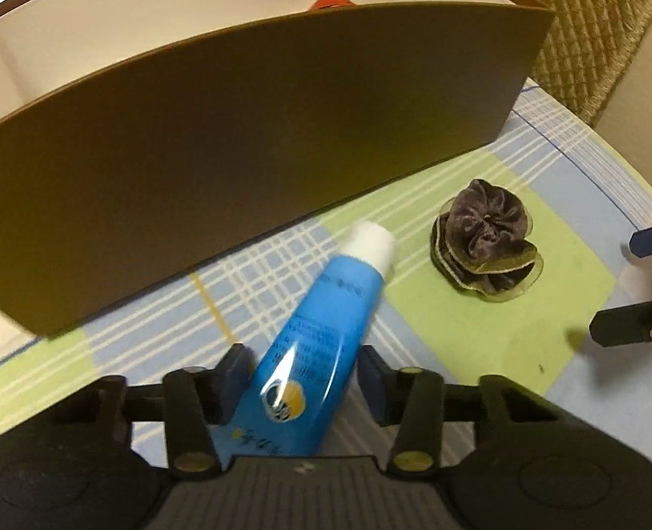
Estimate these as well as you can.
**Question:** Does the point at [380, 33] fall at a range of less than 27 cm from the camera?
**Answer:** Yes.

